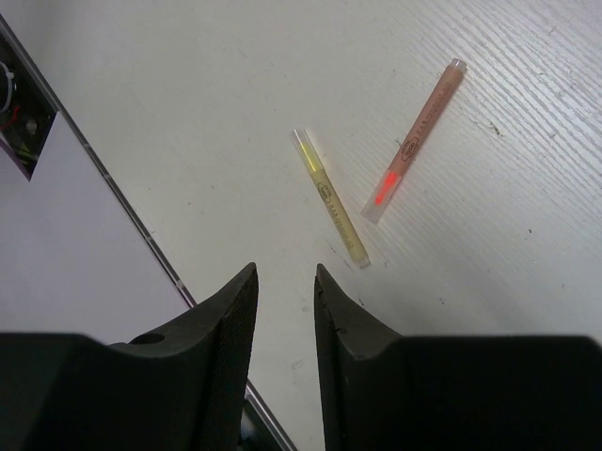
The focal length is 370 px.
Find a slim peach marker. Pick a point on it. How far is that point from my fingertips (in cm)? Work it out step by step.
Where the fingertips would meet: at (285, 272), depth ~ 14.9 cm
Slim peach marker: at (452, 75), depth ~ 23.3 cm
Ahead = object depth - fingertip depth = 23.3 - 14.9 = 8.4 cm
Right of the fingertips ~ 10.3 cm
Down from the fingertips ~ -11.6 cm
Total distance = sqrt(ahead**2 + right**2 + down**2) = sqrt(8.4**2 + 10.3**2 + (-11.6)**2) = 17.6 cm
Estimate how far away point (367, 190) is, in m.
0.276
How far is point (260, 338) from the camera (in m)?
0.339
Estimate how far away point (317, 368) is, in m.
0.313
